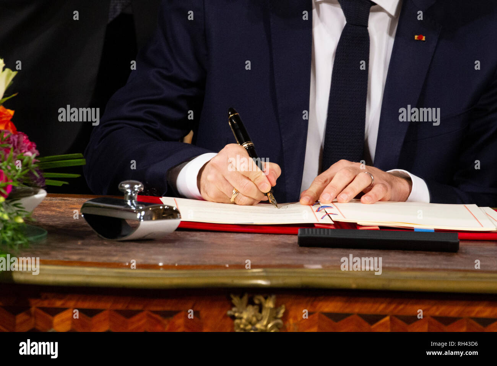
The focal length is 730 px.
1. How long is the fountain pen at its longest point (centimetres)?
about 16.0 cm
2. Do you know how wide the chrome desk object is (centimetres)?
about 6.6 cm
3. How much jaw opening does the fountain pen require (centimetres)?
about 1.4 cm
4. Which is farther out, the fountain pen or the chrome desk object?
the fountain pen
